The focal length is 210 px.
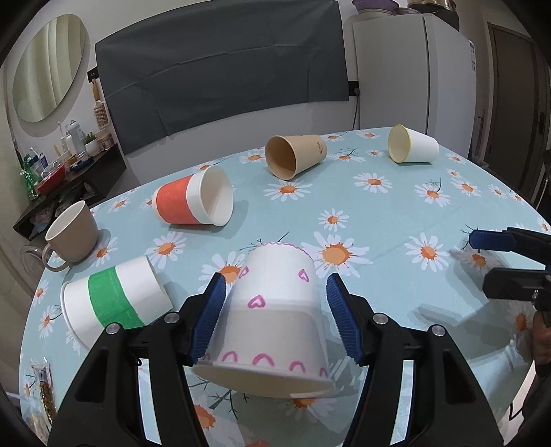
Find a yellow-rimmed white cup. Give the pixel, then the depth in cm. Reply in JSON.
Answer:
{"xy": [413, 149], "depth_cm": 29.3}

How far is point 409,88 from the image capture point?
616 mm

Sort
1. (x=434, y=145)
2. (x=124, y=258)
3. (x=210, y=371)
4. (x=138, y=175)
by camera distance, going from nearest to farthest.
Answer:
(x=210, y=371)
(x=124, y=258)
(x=434, y=145)
(x=138, y=175)

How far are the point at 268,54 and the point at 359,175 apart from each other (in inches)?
31.00

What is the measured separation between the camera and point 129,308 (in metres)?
0.122

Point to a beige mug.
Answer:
[71, 237]

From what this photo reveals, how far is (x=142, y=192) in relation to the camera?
1.228 ft

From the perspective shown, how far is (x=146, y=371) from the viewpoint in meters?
0.118

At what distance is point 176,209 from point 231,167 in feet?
0.630

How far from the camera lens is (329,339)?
0.135 m

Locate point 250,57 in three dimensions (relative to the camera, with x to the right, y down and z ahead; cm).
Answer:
(-10.3, -71.0, 69.7)

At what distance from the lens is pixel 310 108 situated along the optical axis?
933 millimetres

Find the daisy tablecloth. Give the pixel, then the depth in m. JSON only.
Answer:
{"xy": [379, 213], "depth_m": 0.235}

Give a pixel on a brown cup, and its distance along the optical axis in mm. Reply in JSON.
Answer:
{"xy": [296, 156], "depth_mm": 283}

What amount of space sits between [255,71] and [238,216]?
0.808 metres

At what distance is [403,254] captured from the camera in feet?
0.601

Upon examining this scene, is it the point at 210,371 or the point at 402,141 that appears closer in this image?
the point at 210,371

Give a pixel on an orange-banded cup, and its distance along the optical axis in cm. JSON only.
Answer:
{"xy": [193, 205], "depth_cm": 21.2}

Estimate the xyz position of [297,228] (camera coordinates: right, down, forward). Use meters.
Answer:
(0.025, 0.005, 0.234)

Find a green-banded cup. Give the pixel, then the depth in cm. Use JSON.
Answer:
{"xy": [114, 303], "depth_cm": 11.5}

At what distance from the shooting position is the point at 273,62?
2.419 feet

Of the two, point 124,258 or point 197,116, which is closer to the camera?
point 124,258

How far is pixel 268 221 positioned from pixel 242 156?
0.232 meters
